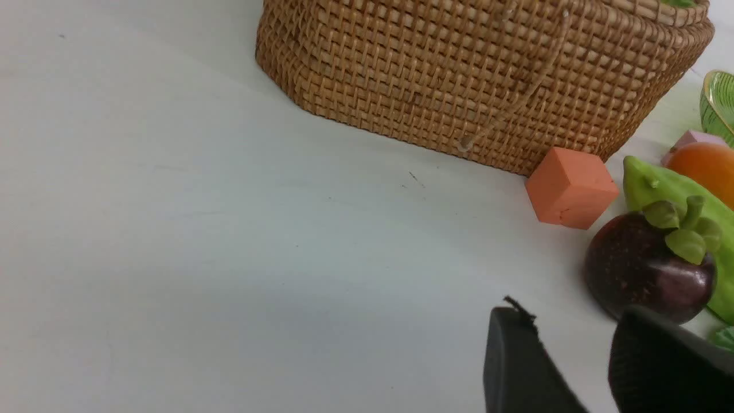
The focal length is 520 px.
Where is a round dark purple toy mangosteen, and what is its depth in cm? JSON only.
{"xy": [648, 269], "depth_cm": 25.9}
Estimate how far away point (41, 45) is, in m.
0.28
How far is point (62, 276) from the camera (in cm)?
20.0
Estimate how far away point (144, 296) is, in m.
0.21
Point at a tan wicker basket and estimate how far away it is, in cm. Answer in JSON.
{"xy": [458, 74], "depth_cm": 29.3}
